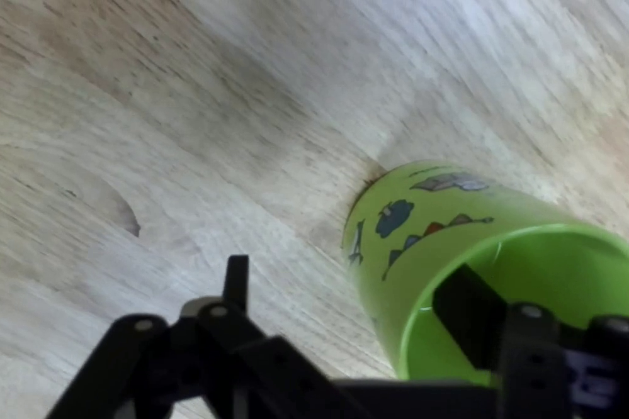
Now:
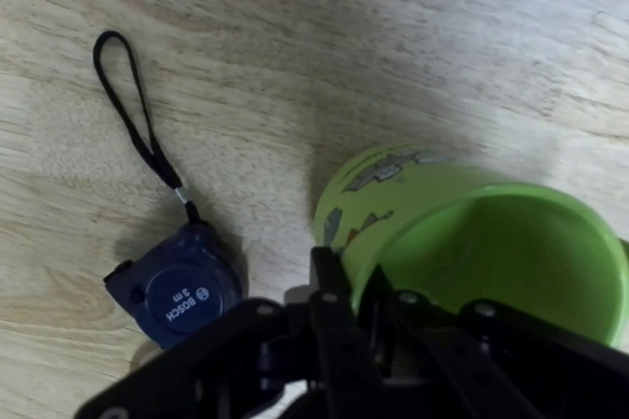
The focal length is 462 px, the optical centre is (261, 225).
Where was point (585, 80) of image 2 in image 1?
out of view
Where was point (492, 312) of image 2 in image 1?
on the gripper
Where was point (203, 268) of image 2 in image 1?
out of view
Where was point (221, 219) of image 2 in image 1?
out of view
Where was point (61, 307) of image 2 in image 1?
out of view
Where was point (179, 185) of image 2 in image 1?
out of view
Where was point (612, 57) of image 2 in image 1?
out of view
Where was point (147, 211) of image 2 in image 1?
out of view
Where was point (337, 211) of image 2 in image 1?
moved
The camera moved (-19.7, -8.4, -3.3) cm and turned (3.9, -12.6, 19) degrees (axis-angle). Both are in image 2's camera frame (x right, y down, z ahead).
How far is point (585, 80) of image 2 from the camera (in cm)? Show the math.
Same point in image 1: out of view, so can't triangulate
Estimated depth ≈ 22.1 cm
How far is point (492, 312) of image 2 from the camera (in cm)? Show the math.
Same point in image 1: it moves with the camera, so can't triangulate
Estimated depth ≈ 11.8 cm
